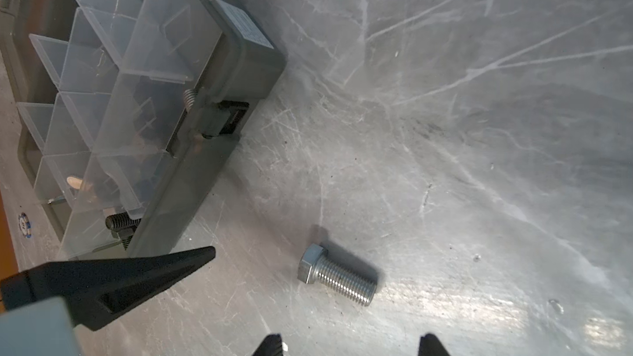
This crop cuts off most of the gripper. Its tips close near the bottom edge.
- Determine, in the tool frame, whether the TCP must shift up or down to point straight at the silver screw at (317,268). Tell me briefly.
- Go down.
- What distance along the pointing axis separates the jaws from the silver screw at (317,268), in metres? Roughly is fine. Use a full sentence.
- For the fingertips to be even with the silver screw at (317,268), the arm must advance 0.08 m.
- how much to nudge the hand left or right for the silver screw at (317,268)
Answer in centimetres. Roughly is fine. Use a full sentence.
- The left/right gap between the gripper fingers and the silver screw at (317,268) measures 2 cm left.
